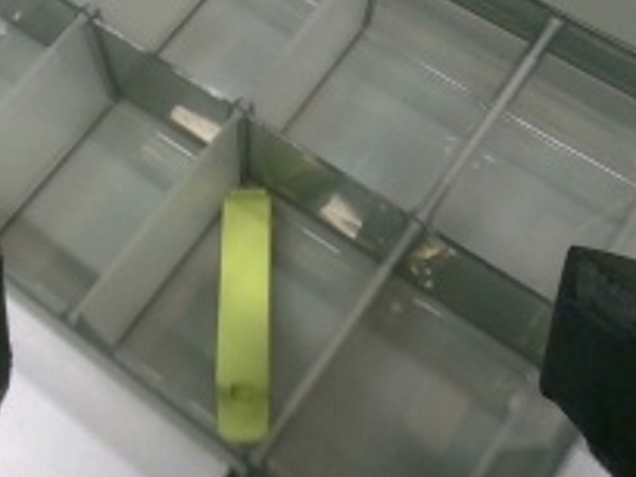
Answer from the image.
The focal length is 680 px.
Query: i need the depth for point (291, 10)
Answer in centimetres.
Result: 21.4cm
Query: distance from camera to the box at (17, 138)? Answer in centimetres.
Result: 16.4cm
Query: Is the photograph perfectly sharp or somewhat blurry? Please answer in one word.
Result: Blurry
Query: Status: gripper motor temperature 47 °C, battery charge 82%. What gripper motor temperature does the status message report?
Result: The reported gripper motor temperature is 47 °C.
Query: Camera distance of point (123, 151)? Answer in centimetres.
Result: 19.4cm
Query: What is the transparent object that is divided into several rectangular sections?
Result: A clear compartment organizer
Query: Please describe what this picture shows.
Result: The picture shows a yellow-green strip lying in one compartment of a clear divided container, with dark gripper parts visible at the edges.
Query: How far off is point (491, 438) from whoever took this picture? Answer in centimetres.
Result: 17.9cm
